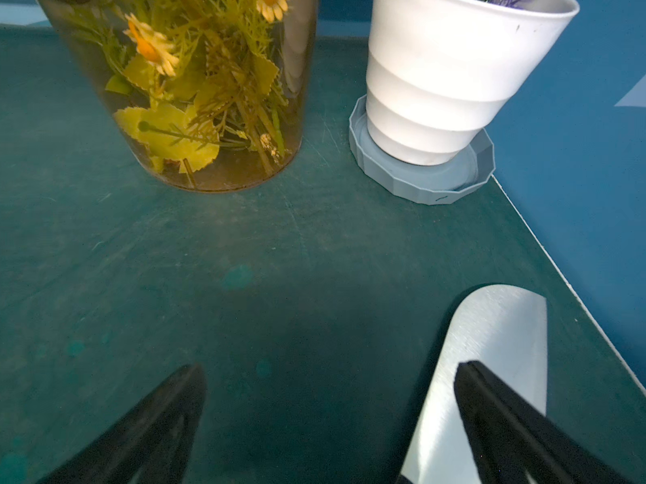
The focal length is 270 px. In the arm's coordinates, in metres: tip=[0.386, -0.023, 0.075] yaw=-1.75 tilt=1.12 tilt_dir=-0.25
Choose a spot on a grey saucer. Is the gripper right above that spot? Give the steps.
Grey saucer: at (430, 185)
Going straight down, the gripper lands at: (315, 416)
Offset right in the picture ≈ 0.099 m
Offset up in the picture ≈ 0.166 m
Picture right, in the arm's axes = (cos(yaw), sin(yaw)) = (cos(-1.75), sin(-1.75)) = (-0.178, -0.984)
Picture up, in the arm's axes = (-sin(yaw), cos(yaw)) = (0.984, -0.178)
Move = offset right × picture right + offset up × picture up = 0.099 × (-0.178, -0.984) + 0.166 × (0.984, -0.178) = (0.146, -0.127) m
Goal = tip + move = (0.386, -0.023) + (0.146, -0.127) = (0.532, -0.150) m
Length of the move = √(0.146² + (-0.127)²) = 0.194 m
Lined up (within 0.02 m)? 0.194 ≥ 0.02, so no
